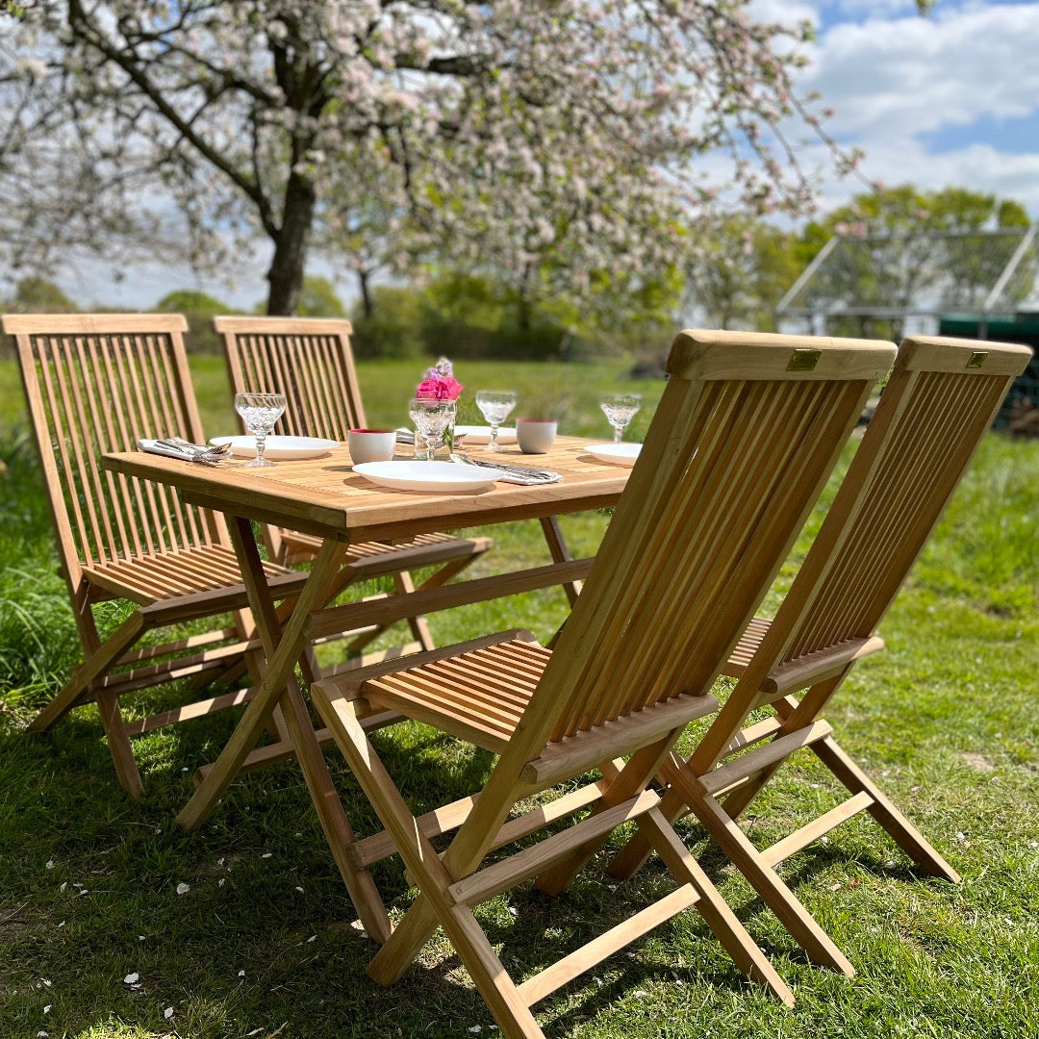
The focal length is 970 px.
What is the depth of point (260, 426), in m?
2.38
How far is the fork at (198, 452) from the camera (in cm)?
244.1
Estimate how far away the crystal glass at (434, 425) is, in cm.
238.5
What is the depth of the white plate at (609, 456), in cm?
276.8
